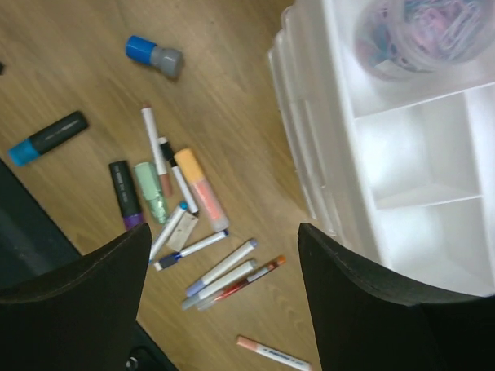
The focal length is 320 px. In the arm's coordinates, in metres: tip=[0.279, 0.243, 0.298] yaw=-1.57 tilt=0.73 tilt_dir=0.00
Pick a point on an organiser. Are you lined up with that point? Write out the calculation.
Organiser: at (394, 157)
Where the gripper would land, going straight down: (231, 174)
Gap right in the image ≈ 0.119 m
Gap up in the image ≈ 0.029 m
Image right, in the arm's axes = (cos(yaw), sin(yaw)) = (cos(-1.57), sin(-1.57)) = (0.001, -1.000)
Image up, in the arm's axes = (-sin(yaw), cos(yaw)) = (1.000, 0.001)
Move = gap right × image right + gap up × image up = 0.119 × (0.001, -1.000) + 0.029 × (1.000, 0.001) = (0.029, -0.119) m
Target = tip + move = (0.279, 0.243) + (0.029, -0.119) = (0.308, 0.124) m
Length of the move = √(0.029² + (-0.119)²) = 0.122 m
Lined up (within 0.02 m)? 0.122 ≥ 0.02, so no
